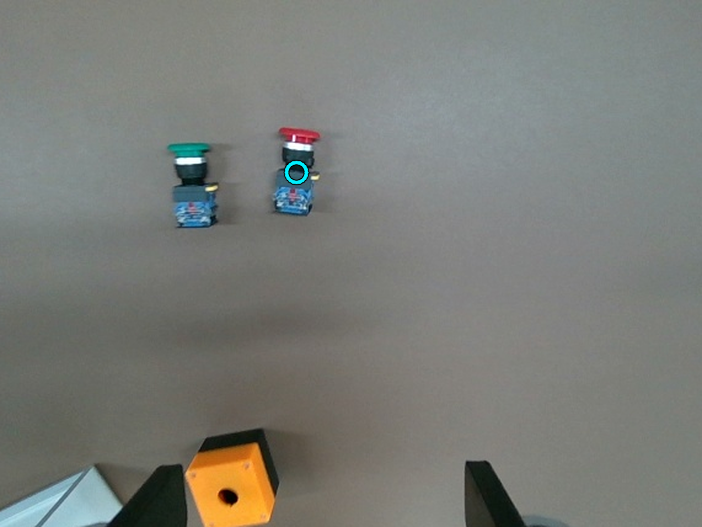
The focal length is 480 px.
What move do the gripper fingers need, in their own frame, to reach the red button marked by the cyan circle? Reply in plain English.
4.2 cm left, 14.2 cm up and 29.9 cm forward to reach the red button marked by the cyan circle.
